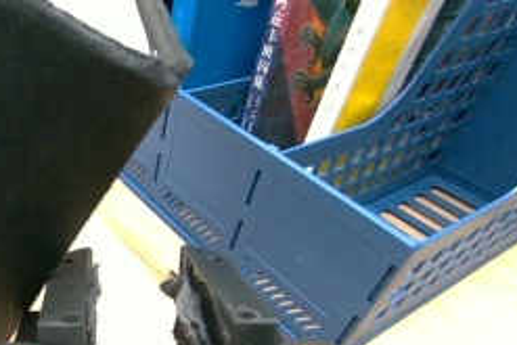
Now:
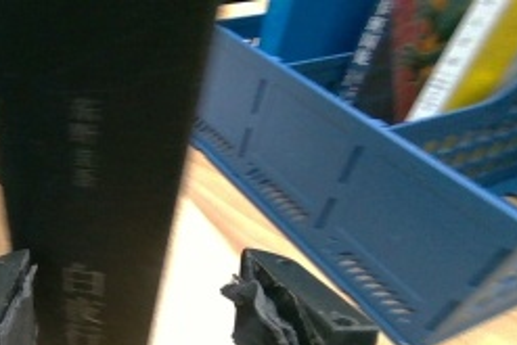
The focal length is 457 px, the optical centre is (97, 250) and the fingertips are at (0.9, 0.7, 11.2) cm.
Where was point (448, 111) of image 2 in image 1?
[337, 132]
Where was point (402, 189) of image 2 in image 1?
[300, 210]
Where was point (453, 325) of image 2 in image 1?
[357, 337]
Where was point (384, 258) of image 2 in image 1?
[291, 277]
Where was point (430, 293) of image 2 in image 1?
[333, 310]
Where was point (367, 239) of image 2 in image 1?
[274, 259]
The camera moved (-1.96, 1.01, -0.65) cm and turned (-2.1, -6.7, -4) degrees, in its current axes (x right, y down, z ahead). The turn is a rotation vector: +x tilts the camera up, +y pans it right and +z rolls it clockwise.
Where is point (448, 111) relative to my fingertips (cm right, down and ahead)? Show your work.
Match in image 1: (337, 132)
Lens distortion: small, but there's too little parallax to triangulate reliably
Estimated depth ≈ 25.1 cm
Right of the camera ≈ 19.5 cm
Down from the camera ≈ -7.7 cm
Offset = (right, down, depth) - fingertips = (19.5, -7.7, 25.1) - (0.9, 0.7, 11.2) = (18.6, -8.4, 13.9) cm
Between the fingers? no
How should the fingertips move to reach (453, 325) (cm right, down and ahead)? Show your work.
Match in image 1: (357, 337)
Lens distortion: small
With the camera's turn undone = (357, 337) rotated by (2.1, 6.7, 4) degrees = (424, 347)
Disparity in x = 424 - 453 = -29 px
Pixels from centre = 424 - 97 = 327 px
Depth = (focal length * move right - pixels from centre * move ahead) / disparity = (457 * (-1.96) - 327 * (-0.65)) / (-29) = (-895.72 - (-212.55)) / (-29) = -683.17 / (-29) = 23.6 cm
Right of the camera ≈ 18.6 cm
Down from the camera ≈ 3.9 cm
Offset = (right, down, depth) - fingertips = (18.6, 3.9, 23.6) - (0.9, 0.7, 11.2) = (17.7, 3.2, 12.4) cm
Between the fingers? no
